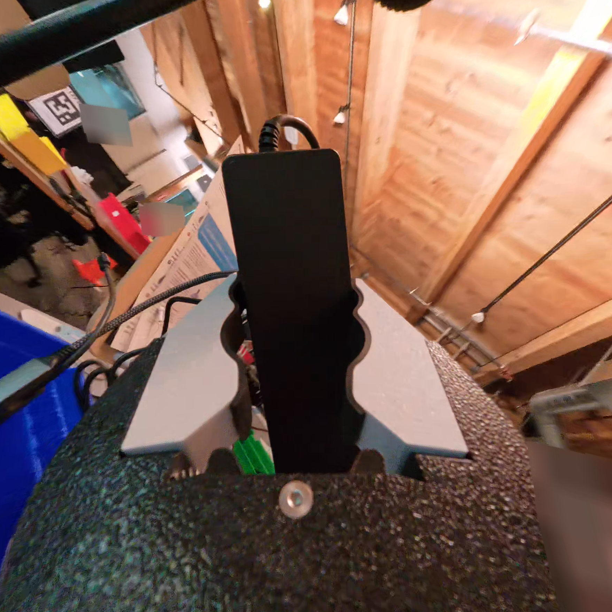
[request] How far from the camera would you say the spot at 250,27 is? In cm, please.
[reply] 353.7
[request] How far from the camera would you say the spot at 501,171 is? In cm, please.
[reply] 201.7
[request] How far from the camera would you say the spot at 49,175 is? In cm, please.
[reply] 131.0
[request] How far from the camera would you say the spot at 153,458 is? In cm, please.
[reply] 5.9
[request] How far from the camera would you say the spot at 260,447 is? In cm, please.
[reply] 80.9
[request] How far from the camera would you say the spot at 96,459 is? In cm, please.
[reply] 5.8
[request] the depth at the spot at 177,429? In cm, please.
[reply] 6.4
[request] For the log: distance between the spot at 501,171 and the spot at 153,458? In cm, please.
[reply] 259.7
